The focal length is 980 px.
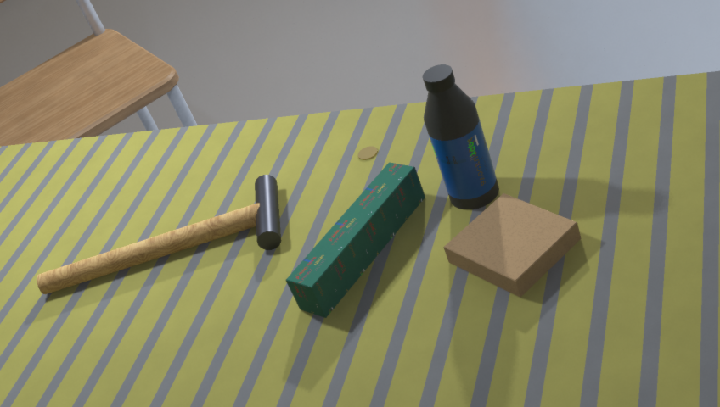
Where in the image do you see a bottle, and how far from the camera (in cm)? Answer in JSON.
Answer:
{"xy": [458, 141], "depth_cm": 97.9}

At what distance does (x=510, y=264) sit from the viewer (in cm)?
91.9

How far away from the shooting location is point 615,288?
2.908 ft

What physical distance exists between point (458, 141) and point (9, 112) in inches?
56.70

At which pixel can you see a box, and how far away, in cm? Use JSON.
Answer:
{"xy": [512, 243], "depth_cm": 94.0}

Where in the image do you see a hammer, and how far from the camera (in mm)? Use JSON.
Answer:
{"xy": [178, 240], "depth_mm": 1122}

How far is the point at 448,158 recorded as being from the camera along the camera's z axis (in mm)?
995

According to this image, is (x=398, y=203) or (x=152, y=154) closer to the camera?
(x=398, y=203)

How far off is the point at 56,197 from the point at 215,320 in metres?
0.417

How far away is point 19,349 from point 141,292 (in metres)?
0.148

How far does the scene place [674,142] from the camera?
101.6 centimetres

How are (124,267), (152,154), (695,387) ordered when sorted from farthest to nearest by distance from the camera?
1. (152,154)
2. (124,267)
3. (695,387)

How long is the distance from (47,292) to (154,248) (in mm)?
142

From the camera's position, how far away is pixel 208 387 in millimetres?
951

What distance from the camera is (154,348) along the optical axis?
1.021 m

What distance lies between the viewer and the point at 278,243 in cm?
108.4

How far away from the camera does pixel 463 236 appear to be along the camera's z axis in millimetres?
971

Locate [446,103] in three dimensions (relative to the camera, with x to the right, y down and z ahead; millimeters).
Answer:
(85, -98, 963)

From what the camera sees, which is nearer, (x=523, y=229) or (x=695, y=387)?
(x=695, y=387)

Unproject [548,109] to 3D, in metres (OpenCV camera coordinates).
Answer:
(0.218, -0.108, 1.129)
